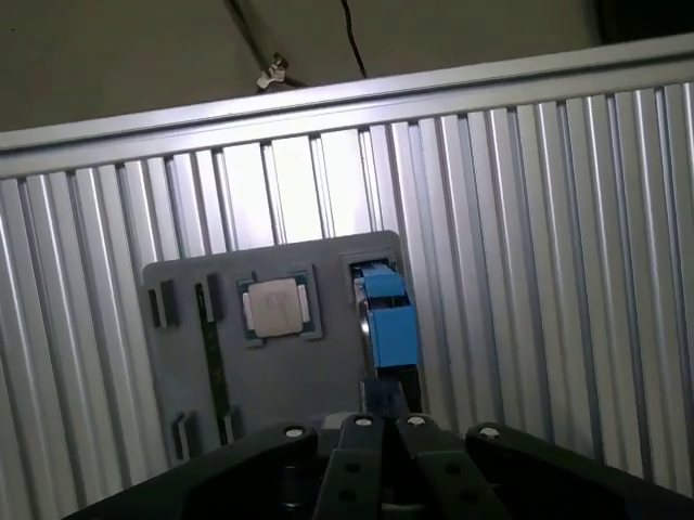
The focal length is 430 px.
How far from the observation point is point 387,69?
1024 mm

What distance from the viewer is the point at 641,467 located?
34.7 centimetres

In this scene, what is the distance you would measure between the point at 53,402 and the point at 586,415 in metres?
0.44

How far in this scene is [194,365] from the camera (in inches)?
13.29

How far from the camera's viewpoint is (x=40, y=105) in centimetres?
107.5

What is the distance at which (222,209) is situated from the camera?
33.8cm

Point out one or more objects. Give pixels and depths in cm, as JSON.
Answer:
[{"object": "small square silver chip", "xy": [277, 307], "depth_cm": 32.1}]

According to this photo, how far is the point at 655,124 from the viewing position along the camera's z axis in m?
0.34

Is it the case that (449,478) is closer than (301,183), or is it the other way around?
(449,478)

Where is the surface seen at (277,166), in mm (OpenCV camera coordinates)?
(-55, -77, 334)

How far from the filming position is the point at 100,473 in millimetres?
353

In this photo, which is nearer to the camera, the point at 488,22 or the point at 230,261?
the point at 230,261

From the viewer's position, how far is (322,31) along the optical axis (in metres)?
1.04

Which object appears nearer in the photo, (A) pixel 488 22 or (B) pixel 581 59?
(B) pixel 581 59

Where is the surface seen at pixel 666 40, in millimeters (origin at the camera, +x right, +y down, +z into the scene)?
(248, -175, 331)

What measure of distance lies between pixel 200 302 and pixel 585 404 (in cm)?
31.5

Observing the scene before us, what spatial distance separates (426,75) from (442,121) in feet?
0.12

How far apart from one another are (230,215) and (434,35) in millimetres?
901
